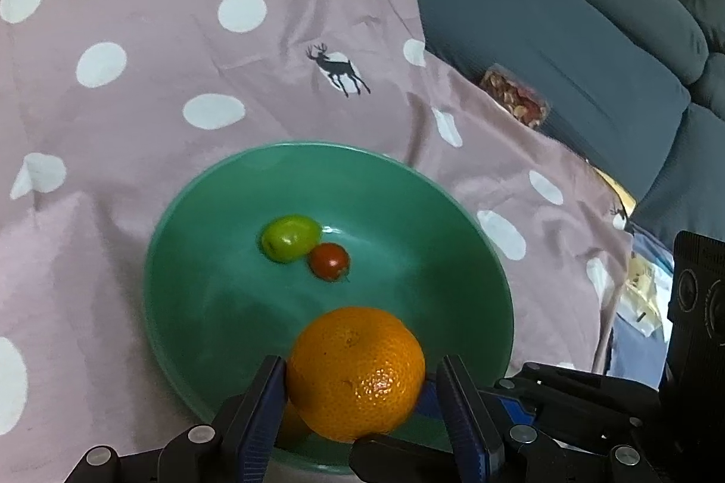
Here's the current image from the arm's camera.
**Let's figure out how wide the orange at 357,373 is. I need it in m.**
0.044 m

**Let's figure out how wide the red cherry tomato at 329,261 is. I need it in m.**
0.028 m

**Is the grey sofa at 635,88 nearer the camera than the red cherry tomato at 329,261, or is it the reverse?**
the red cherry tomato

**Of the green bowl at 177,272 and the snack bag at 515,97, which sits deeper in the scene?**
the snack bag

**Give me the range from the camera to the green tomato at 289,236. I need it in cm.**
25.4 cm

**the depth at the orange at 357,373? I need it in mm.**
102 mm

